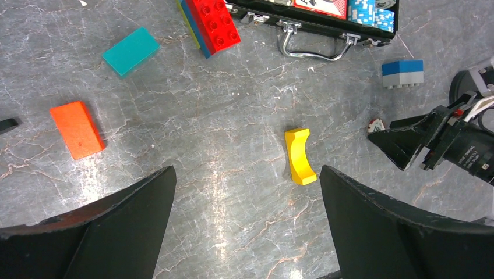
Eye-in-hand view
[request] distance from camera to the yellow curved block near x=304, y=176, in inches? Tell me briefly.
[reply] The yellow curved block near x=304, y=176 sits 13.8in from the camera.
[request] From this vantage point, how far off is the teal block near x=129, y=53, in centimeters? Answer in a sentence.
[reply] The teal block near x=129, y=53 lies at roughly 24.6cm from the camera.
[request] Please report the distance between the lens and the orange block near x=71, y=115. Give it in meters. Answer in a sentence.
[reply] The camera is separated from the orange block near x=71, y=115 by 0.229m.
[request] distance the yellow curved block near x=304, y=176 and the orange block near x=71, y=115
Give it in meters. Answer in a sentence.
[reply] The direct distance between the yellow curved block near x=304, y=176 and the orange block near x=71, y=115 works out to 0.278m.
